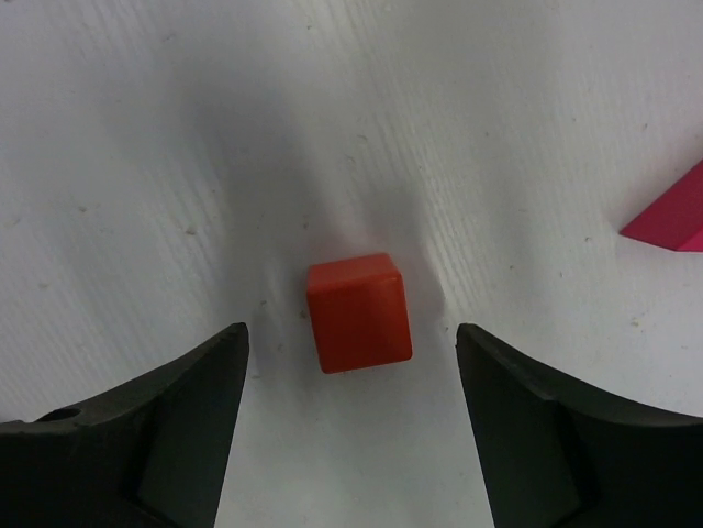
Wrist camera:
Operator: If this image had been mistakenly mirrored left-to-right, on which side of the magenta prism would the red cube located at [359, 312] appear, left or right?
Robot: Right
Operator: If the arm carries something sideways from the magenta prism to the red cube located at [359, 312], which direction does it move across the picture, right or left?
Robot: Left
